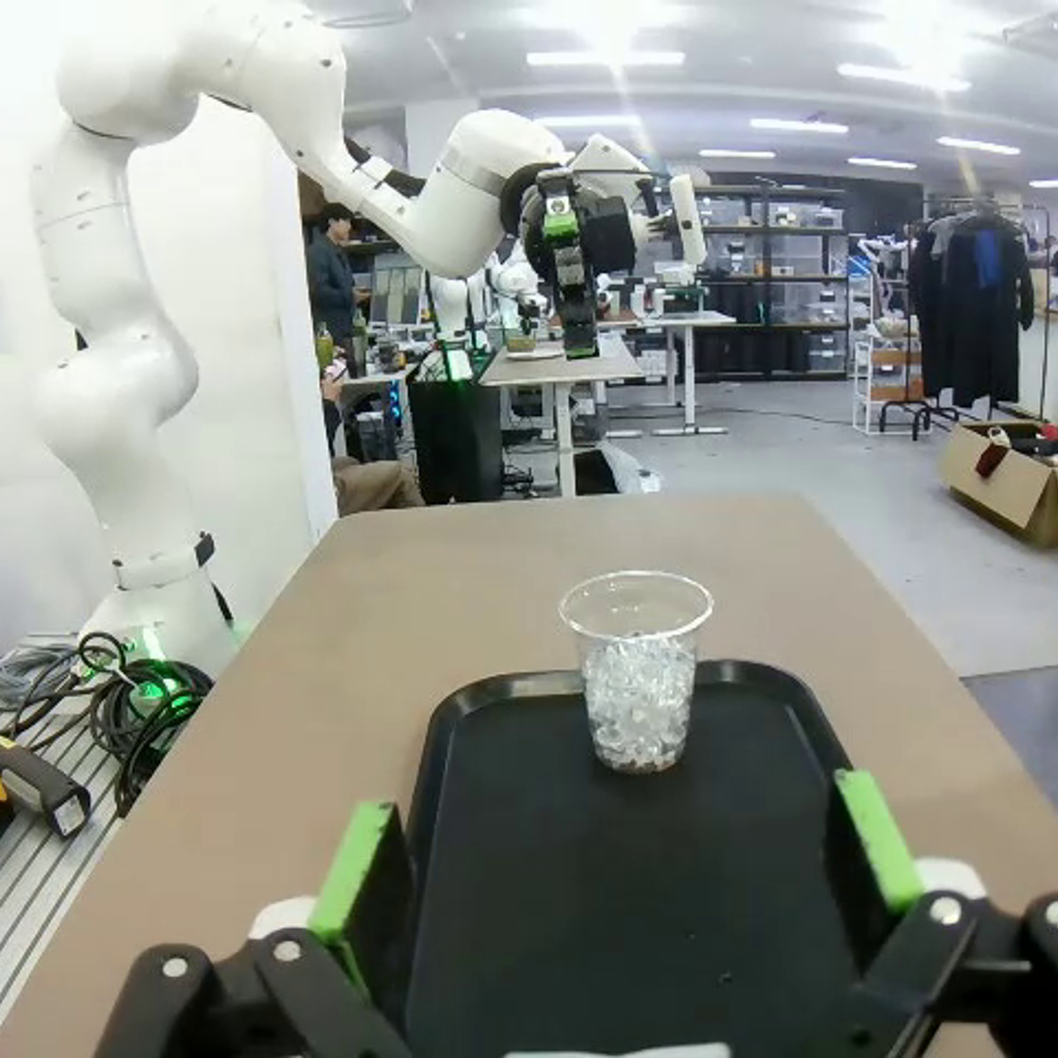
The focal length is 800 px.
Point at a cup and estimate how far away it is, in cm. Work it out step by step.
Pixel: (633, 618)
Edge pixels: (605, 763), (643, 573)
Apparent span = sqrt((643 - 605)^2 + (763 - 573)^2) = 194 px
True span ≈ 11.9 cm
Distance = focal length * true span / apparent span = 800 * 11.9 / 194 = 49.1 cm
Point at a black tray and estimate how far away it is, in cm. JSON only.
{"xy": [609, 913], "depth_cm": 36.8}
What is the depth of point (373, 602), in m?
0.745
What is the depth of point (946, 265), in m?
3.591
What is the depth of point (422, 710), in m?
0.562
